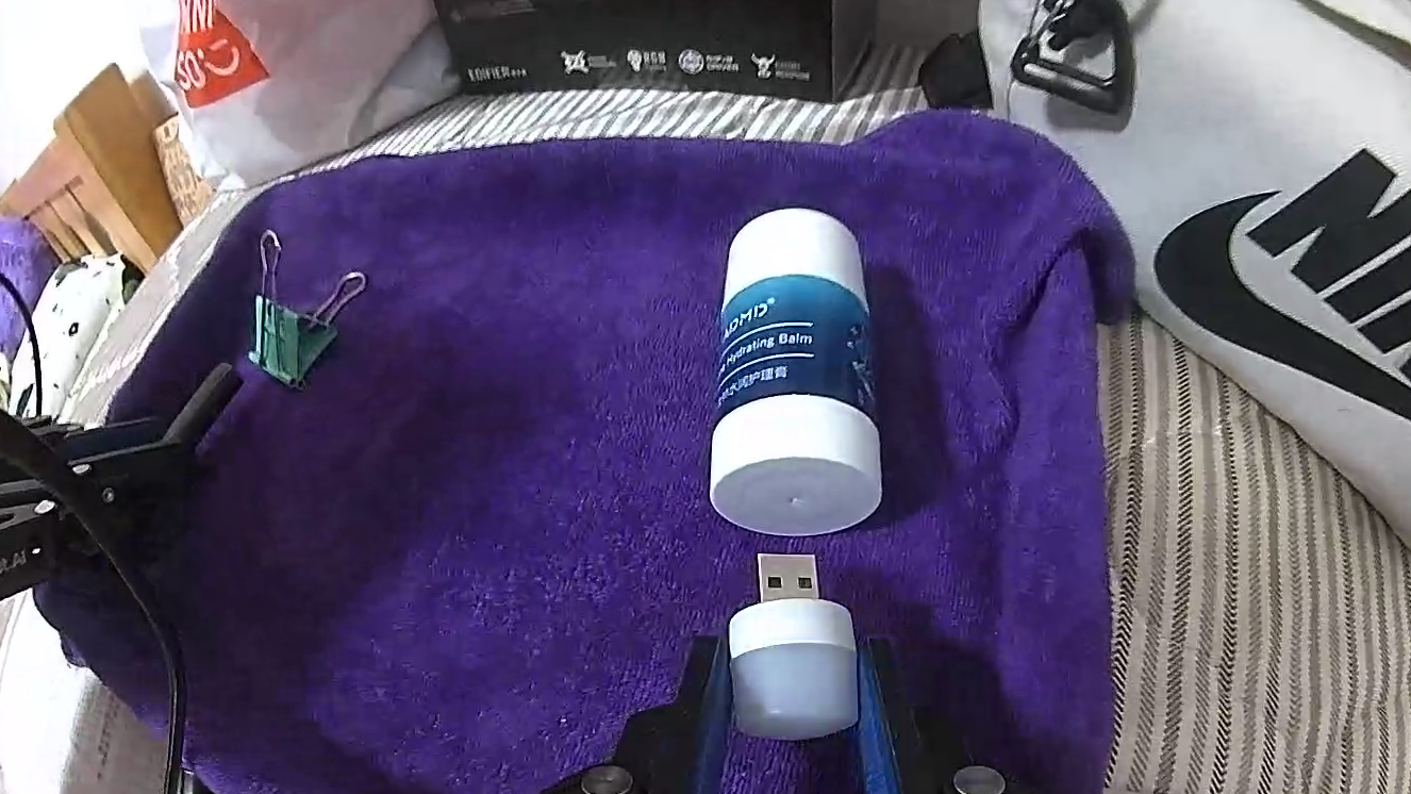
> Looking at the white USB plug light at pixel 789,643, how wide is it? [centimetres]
About 2 cm.
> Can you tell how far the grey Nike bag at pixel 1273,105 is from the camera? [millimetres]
About 104 mm.
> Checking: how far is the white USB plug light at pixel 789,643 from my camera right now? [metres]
About 0.11 m.
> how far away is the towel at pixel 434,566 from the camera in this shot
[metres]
About 0.15 m.
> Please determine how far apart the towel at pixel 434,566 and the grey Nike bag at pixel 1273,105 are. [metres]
About 0.24 m.
